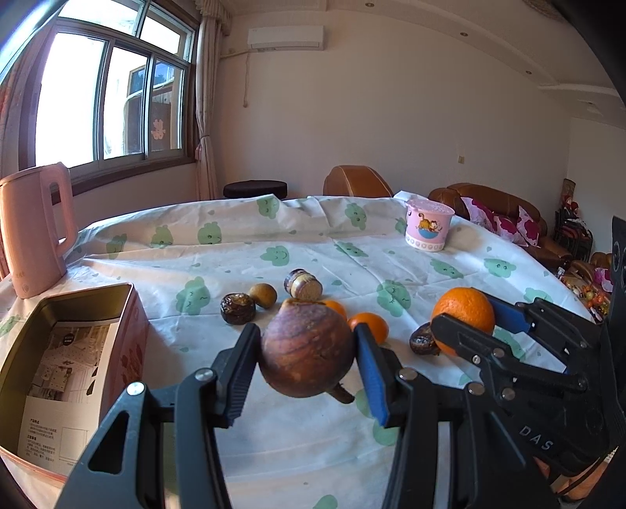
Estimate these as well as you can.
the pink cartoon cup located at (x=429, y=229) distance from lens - 398 mm
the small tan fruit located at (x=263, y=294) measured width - 29 mm
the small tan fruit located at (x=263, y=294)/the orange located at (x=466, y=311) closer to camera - The orange
